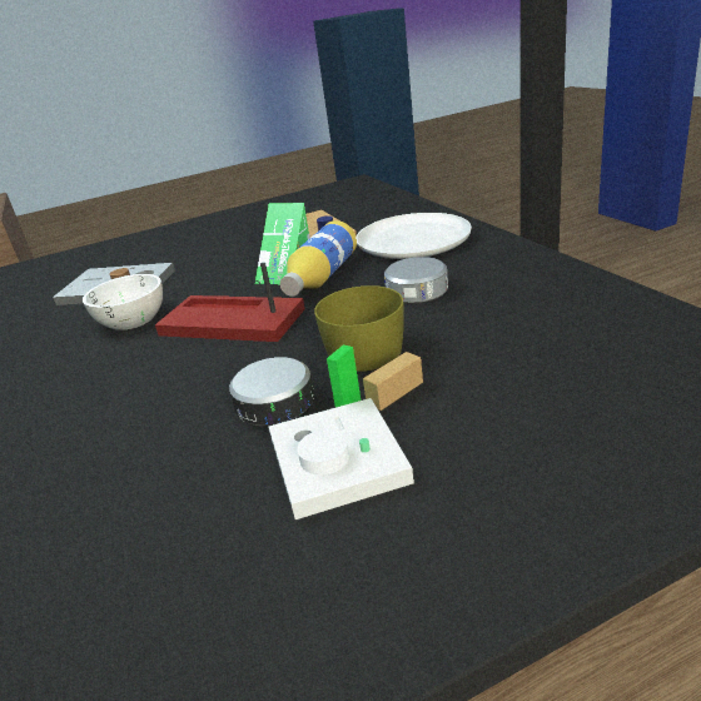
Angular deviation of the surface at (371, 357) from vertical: 10°
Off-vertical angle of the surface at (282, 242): 41°
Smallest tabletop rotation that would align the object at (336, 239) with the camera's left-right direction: 68°
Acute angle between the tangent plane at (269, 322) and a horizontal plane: 0°
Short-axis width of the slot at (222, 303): 1.1 inches
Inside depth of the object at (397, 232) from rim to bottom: 0.5 inches
